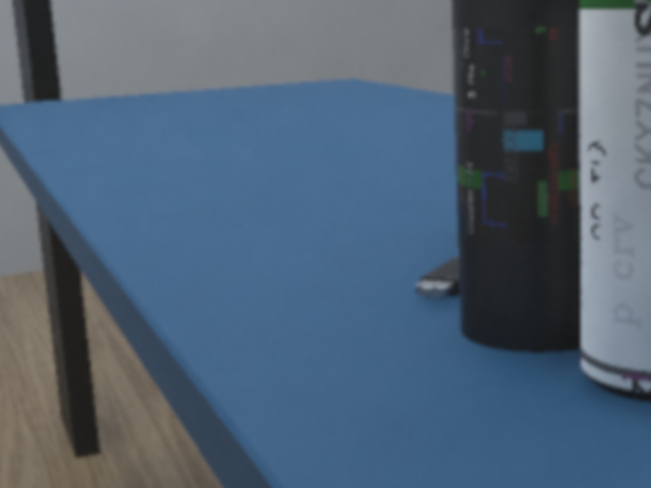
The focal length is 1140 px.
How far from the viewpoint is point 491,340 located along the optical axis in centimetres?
41.3

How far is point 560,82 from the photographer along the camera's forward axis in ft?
1.261

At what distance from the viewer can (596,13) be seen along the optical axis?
33.6 cm

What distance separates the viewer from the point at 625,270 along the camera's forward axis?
1.126 feet

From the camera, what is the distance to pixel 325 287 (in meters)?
0.513

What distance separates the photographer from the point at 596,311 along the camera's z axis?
0.356 m

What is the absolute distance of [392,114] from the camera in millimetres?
1186
